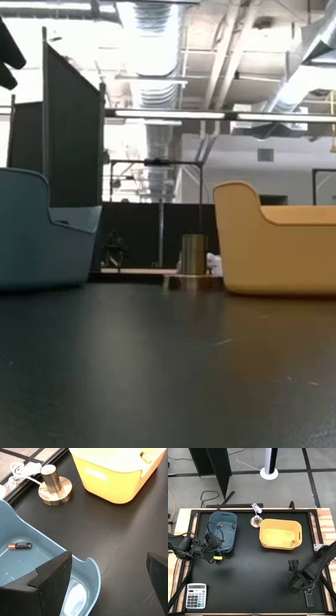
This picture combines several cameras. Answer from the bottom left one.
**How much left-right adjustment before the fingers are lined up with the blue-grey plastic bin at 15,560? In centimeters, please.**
That's 20.2 cm left.

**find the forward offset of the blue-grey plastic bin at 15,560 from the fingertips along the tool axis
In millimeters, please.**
Something like 216 mm.

